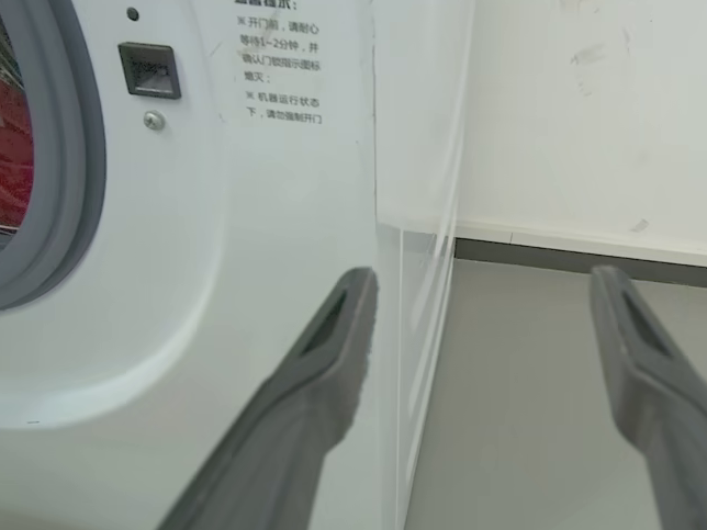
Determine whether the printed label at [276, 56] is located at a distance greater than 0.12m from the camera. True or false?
true

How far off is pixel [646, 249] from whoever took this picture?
82.4cm

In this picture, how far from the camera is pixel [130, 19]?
23.8cm

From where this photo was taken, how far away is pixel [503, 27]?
72.8cm

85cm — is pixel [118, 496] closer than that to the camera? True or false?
true

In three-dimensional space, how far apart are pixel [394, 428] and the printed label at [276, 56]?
25.9cm

